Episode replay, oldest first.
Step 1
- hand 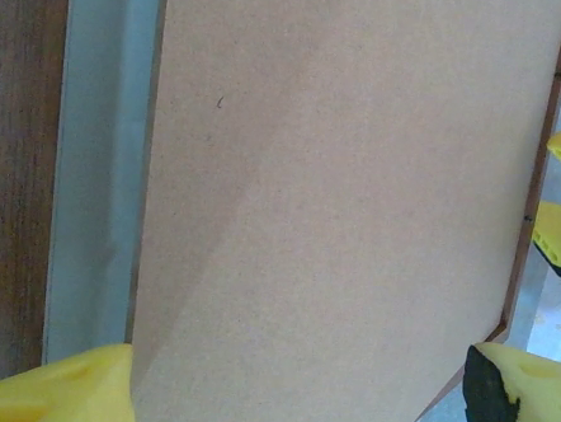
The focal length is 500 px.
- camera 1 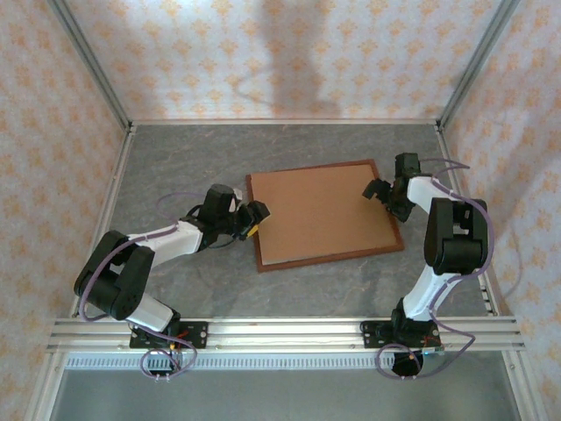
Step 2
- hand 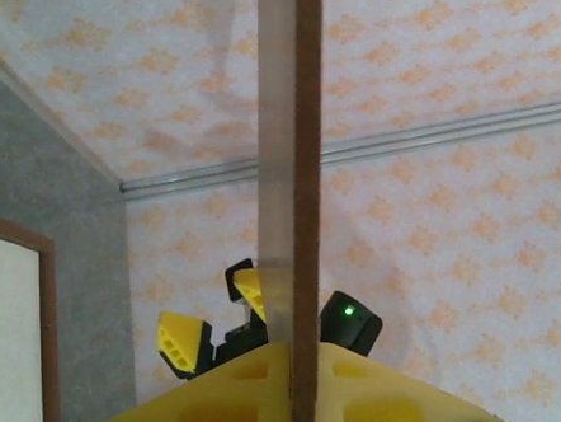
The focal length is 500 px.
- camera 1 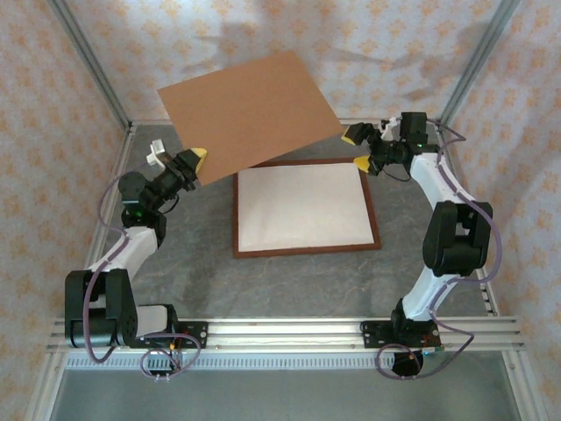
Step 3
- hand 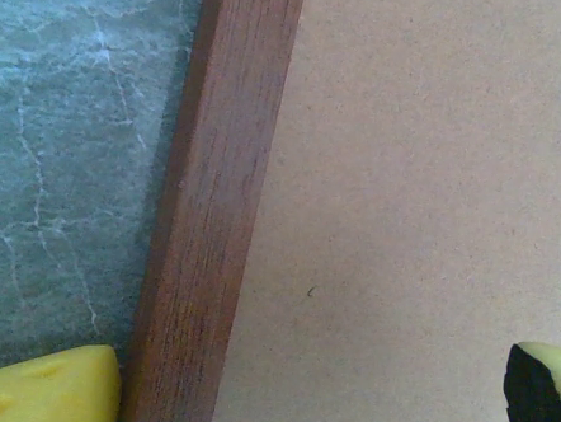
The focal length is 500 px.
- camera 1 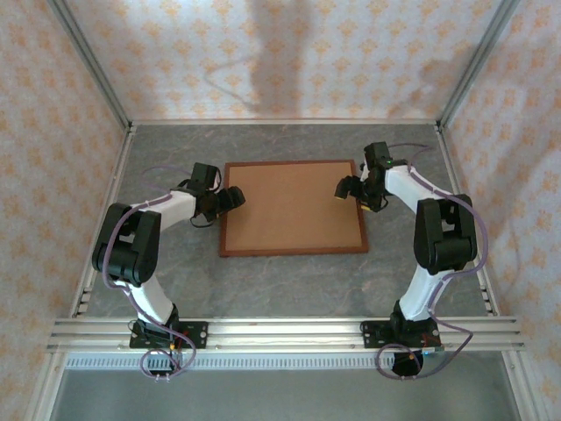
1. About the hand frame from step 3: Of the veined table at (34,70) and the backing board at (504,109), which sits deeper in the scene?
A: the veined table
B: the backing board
B
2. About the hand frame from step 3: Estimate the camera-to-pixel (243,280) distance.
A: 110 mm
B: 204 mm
A
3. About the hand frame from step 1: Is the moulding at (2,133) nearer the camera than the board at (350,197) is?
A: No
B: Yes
B
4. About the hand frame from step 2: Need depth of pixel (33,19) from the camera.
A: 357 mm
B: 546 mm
B
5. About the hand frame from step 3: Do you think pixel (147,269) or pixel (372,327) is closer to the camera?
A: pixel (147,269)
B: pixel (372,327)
A
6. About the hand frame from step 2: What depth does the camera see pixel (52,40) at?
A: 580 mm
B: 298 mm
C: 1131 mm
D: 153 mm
A
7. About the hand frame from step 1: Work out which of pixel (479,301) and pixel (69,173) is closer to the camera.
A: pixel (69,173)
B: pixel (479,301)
A
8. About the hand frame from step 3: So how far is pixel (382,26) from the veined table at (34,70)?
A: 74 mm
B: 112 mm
A
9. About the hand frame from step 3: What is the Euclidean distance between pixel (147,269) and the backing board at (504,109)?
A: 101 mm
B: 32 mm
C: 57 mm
A
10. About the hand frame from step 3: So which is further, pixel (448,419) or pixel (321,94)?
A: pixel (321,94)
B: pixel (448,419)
B
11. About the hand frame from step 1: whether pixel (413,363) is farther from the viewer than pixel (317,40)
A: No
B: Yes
B
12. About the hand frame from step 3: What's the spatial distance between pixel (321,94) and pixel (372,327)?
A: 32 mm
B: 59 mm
B
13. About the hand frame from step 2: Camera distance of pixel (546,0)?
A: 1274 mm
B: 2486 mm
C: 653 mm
C
